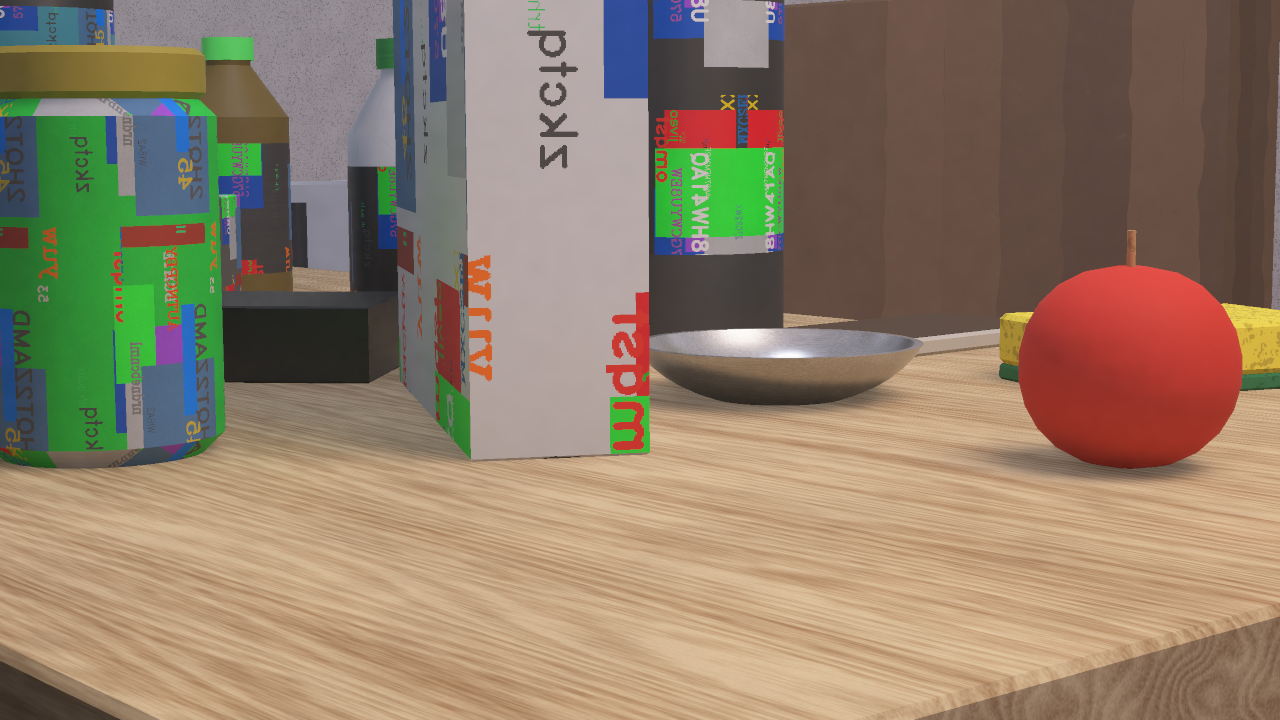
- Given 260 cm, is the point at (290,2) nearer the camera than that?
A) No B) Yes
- A)
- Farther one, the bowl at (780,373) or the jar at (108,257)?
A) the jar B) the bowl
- B)
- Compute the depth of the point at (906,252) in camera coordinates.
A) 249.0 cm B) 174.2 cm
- A)
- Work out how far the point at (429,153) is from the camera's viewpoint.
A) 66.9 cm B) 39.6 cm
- A)
